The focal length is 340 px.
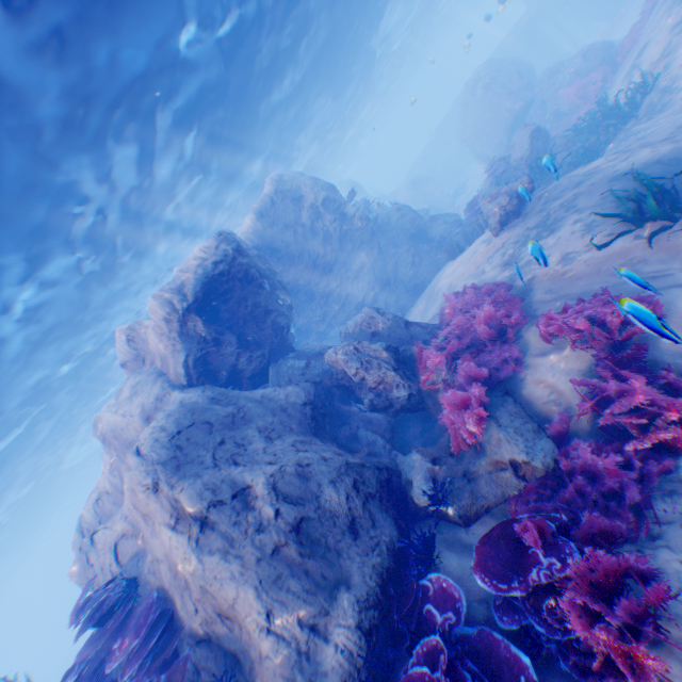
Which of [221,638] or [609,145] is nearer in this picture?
[221,638]

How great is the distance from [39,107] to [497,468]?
11.8 m

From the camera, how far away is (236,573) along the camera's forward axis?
4.68 meters

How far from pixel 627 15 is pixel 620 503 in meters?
38.0

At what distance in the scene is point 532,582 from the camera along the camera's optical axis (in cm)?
333

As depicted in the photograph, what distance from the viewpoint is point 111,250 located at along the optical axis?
1396cm

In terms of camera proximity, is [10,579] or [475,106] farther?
[10,579]

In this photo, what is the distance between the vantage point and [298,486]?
5.49m

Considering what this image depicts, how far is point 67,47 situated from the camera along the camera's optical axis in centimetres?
727

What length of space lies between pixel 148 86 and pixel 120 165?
8.53 ft

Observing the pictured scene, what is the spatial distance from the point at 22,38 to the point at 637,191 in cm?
1243

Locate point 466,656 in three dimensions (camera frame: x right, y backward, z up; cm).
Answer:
(130, -354, -328)

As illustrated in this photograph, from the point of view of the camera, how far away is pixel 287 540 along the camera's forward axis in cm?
487

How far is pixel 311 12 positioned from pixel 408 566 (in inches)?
777

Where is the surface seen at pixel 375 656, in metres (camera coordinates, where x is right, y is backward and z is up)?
(0.41, -4.05, -3.75)

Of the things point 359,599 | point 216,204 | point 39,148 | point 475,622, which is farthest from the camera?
point 216,204

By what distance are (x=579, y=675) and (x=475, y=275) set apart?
8633 mm

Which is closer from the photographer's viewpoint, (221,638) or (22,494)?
(221,638)

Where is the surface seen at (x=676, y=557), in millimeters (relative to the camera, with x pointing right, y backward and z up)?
(3261, -3318, -2110)

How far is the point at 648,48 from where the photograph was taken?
12289mm

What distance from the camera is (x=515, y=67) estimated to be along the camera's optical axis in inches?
893

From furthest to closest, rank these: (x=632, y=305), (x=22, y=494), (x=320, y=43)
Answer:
1. (x=22, y=494)
2. (x=320, y=43)
3. (x=632, y=305)

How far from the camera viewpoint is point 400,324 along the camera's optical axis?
955 cm
